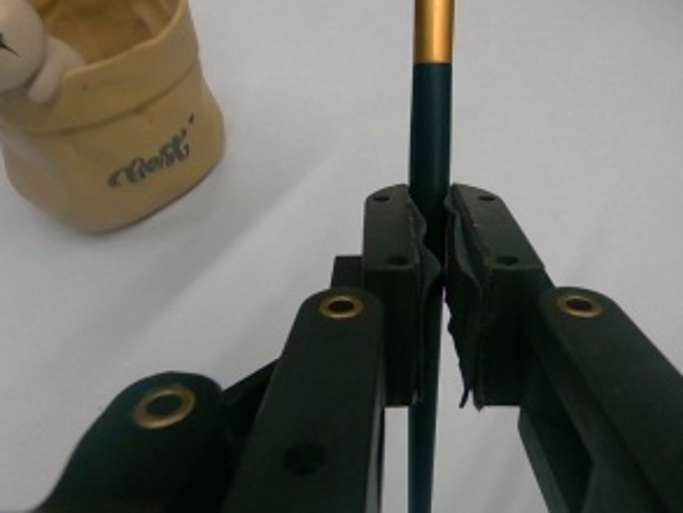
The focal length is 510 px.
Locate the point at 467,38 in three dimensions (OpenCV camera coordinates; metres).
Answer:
(0.073, -0.126, 0.284)

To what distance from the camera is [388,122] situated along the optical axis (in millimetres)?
252

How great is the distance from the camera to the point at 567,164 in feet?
0.790

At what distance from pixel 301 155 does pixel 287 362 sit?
0.613 ft

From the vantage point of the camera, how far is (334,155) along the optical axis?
24.1 centimetres

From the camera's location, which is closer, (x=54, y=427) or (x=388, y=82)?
(x=54, y=427)

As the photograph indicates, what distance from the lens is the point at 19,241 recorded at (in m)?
0.218

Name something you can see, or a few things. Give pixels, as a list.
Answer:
- pen [430,99]

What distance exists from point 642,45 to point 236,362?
0.291 m

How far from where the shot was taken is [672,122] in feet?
0.838

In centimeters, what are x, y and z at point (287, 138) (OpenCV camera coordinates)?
(-2.5, -5.6, 24.5)

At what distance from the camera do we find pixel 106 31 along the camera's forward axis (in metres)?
0.216

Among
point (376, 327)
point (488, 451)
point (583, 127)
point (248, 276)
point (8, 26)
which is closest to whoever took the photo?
point (376, 327)

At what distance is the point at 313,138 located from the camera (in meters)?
0.246

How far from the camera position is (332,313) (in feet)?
0.244

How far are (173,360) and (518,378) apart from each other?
14.5 cm

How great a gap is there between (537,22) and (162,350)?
0.898ft

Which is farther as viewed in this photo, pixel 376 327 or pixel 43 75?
pixel 43 75
